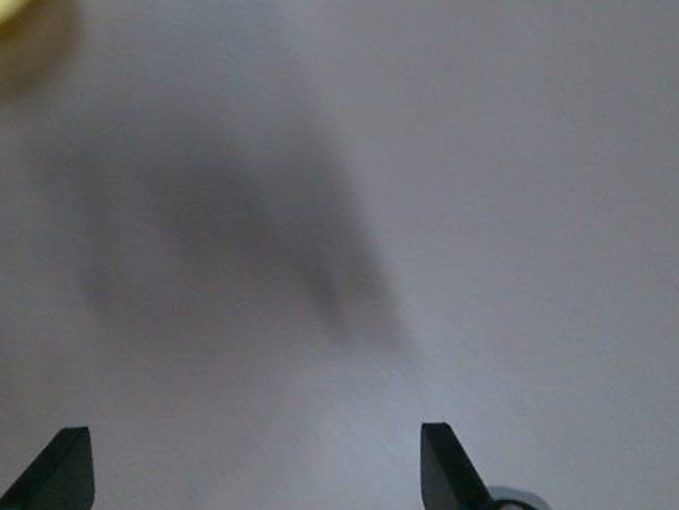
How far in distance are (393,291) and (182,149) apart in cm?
10.7

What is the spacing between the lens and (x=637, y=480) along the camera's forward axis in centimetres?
24.3

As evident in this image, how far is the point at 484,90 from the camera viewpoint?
0.24m

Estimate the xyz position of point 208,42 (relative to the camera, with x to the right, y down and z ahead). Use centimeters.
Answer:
(-5.6, -9.0, 23.0)

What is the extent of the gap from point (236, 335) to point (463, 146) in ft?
0.41

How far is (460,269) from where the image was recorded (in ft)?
0.78

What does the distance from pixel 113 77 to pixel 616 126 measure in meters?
0.21

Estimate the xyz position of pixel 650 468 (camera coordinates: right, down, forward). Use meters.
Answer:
(0.128, 0.088, 0.244)

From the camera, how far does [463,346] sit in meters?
0.24

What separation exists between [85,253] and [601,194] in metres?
0.22

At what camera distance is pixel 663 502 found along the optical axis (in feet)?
0.80

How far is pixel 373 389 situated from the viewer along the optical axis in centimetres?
23.6

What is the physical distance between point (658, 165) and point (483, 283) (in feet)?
0.29

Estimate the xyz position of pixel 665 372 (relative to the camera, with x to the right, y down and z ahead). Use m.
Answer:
(0.134, 0.048, 0.244)

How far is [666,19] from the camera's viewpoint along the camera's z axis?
0.797ft

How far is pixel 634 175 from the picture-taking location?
24.2cm

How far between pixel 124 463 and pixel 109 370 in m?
0.04

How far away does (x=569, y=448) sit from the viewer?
24.2 centimetres
